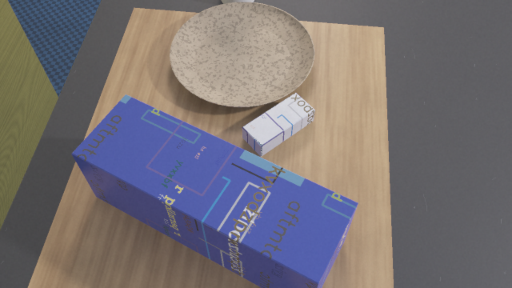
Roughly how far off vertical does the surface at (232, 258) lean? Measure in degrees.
0
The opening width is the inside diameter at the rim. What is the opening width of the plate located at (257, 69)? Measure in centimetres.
15.8
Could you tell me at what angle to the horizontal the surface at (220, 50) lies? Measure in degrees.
0
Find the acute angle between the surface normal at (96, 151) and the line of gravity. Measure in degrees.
0
